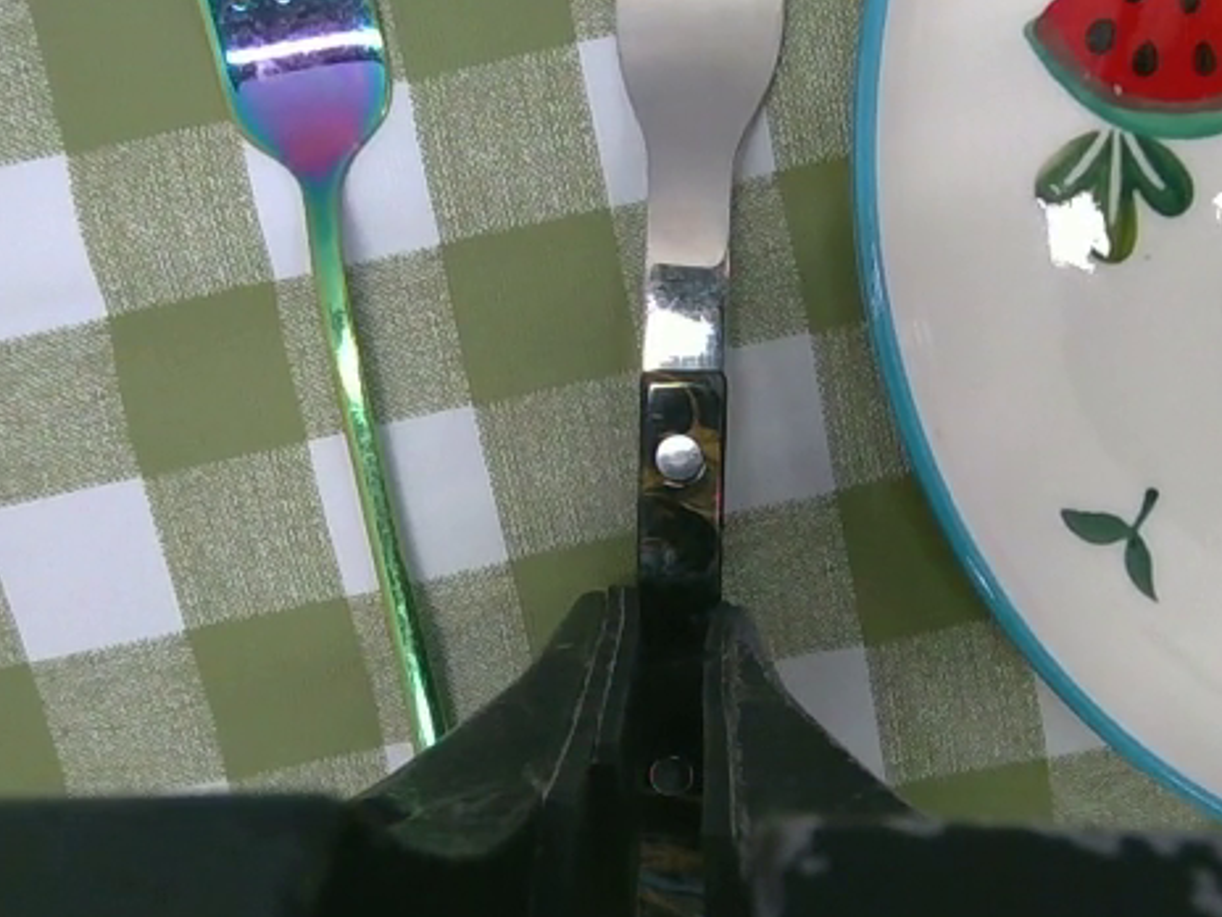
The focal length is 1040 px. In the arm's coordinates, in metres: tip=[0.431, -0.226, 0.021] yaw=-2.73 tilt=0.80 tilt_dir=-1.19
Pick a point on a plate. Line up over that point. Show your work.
Plate: at (1202, 162)
Going straight down, the gripper lands at: (680, 610)
Offset right in the image ≈ 0.073 m
Offset up in the image ≈ 0.064 m
Image right, in the arm's axes = (cos(yaw), sin(yaw)) = (cos(-2.73), sin(-2.73)) = (-0.916, -0.400)
Image up, in the arm's axes = (-sin(yaw), cos(yaw)) = (0.400, -0.916)
Move = offset right * image right + offset up * image up = 0.073 * (-0.916, -0.400) + 0.064 * (0.400, -0.916) = (-0.041, -0.088) m
Target = tip + move = (0.431, -0.226) + (-0.041, -0.088) = (0.390, -0.314) m
Length of the move = sqrt((-0.041)^2 + (-0.088)^2) = 0.097 m
Lined up already (within 0.02 m)? 0.097 >= 0.02, so no
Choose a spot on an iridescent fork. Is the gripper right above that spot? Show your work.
Iridescent fork: at (293, 25)
Going straight down, the gripper lands at: (680, 610)
Offset right in the image ≈ -0.055 m
Offset up in the image ≈ 0.083 m
Image right, in the arm's axes = (cos(yaw), sin(yaw)) = (cos(-2.73), sin(-2.73)) = (-0.916, -0.400)
Image up, in the arm's axes = (-sin(yaw), cos(yaw)) = (0.400, -0.916)
Move = offset right * image right + offset up * image up = -0.055 * (-0.916, -0.400) + 0.083 * (0.400, -0.916) = (0.084, -0.054) m
Target = tip + move = (0.431, -0.226) + (0.084, -0.054) = (0.515, -0.280) m
Length of the move = sqrt(0.084^2 + (-0.054)^2) = 0.100 m
Lined up (within 0.02 m)? 0.100 >= 0.02, so no
